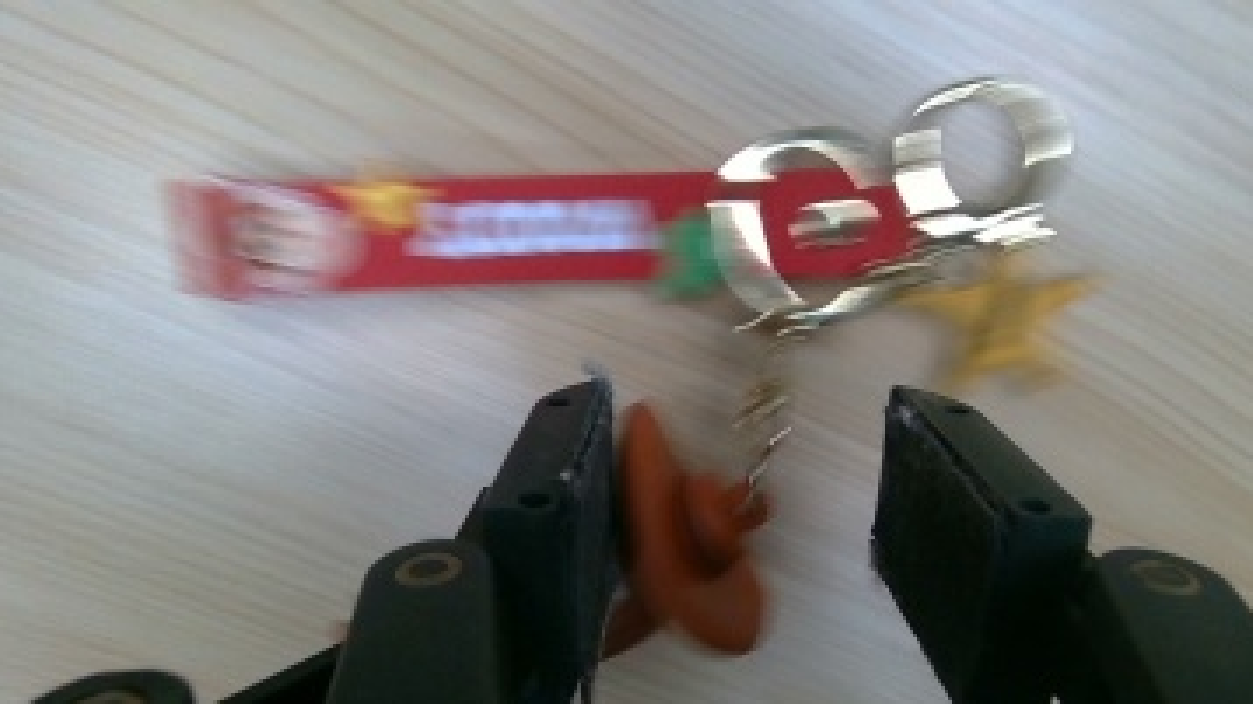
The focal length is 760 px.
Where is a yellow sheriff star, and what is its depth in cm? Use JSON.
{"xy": [999, 306], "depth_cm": 13.1}
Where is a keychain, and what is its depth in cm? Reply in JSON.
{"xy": [806, 232], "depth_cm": 12.5}
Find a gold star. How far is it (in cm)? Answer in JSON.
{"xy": [383, 201], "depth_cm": 11.9}
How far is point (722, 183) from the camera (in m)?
0.12
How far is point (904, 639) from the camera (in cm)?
14.4
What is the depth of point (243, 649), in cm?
13.5
